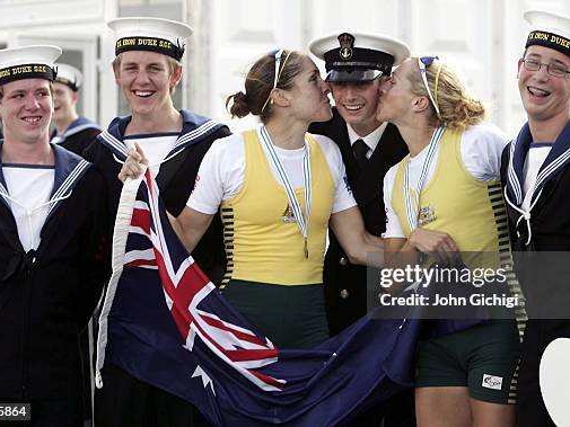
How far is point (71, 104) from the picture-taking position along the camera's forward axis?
15.5m

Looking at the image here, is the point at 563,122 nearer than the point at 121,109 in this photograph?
Yes

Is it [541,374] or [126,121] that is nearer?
[541,374]

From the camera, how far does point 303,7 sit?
17.8 meters

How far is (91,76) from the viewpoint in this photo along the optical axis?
19.0m

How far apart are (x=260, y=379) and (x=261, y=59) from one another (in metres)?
1.30

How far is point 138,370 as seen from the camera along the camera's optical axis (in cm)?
949

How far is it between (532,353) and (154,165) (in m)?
2.26

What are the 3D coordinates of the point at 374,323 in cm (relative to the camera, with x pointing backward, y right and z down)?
(-915, 34, 43)

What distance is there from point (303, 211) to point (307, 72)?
611mm

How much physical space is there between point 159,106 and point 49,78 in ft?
1.71

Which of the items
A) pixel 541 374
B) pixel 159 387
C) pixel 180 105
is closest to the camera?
pixel 541 374

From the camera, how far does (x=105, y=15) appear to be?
18762mm

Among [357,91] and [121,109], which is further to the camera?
[121,109]

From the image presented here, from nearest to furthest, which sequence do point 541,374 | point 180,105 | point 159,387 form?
point 541,374, point 159,387, point 180,105

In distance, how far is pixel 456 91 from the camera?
359 inches

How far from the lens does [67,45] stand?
61.6ft

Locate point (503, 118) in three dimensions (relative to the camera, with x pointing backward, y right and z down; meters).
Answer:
(-18.42, 1.70, -0.74)

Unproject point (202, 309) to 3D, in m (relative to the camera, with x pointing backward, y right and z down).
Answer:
(-9.28, -0.32, 0.37)

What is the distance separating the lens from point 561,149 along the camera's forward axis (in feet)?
27.2

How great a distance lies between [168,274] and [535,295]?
158 centimetres

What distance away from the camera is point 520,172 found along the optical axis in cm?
851

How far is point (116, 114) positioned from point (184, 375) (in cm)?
985
